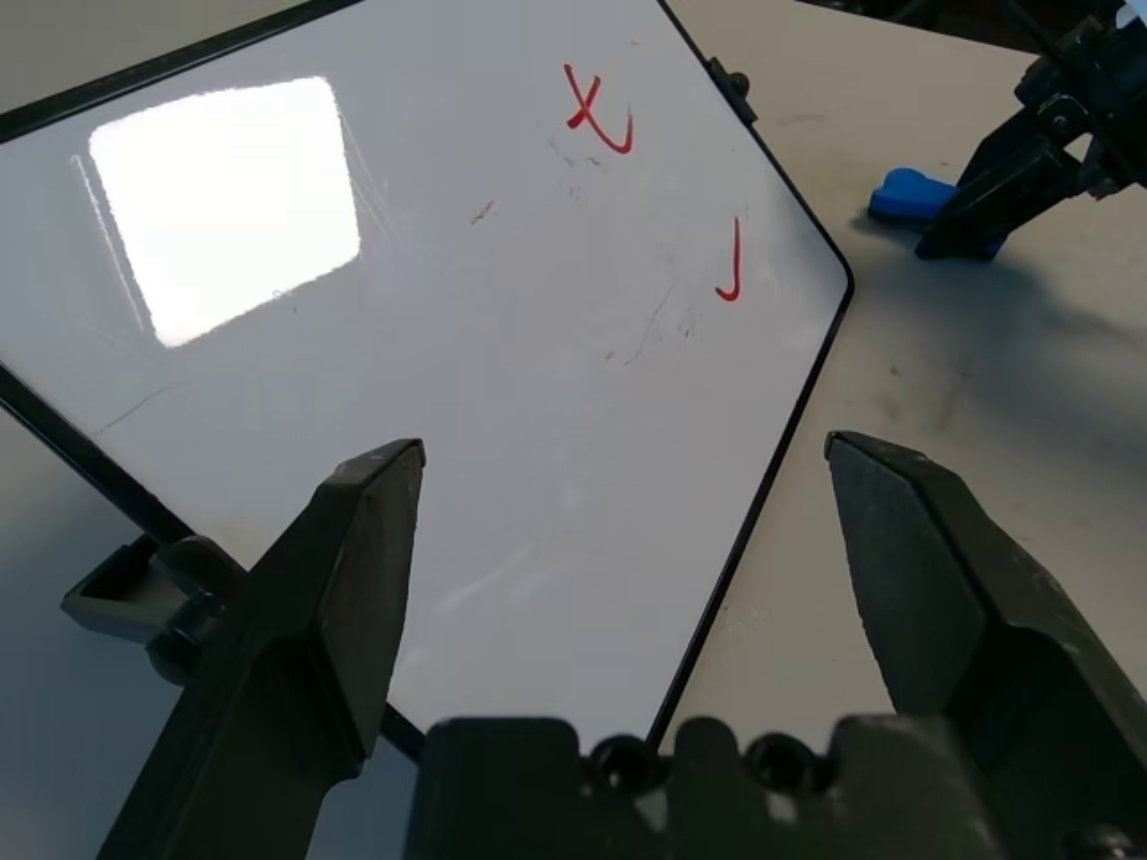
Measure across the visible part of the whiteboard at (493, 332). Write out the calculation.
True span ≈ 20.7 cm
Edge pixels: (156, 81), (751, 524)
Apparent span = √((751 - 156)² + (524 - 81)²) = 742 px
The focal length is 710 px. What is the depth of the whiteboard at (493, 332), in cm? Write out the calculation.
Depth = focal length × true span / apparent span = 710 × 20.7 / 742 = 19.8 cm
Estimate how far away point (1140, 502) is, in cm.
26.1
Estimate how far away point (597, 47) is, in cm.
26.9
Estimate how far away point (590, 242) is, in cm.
23.4
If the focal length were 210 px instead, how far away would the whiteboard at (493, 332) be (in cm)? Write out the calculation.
Depth = focal length × true span / apparent span = 210 × 20.7 / 742 = 5.9 cm
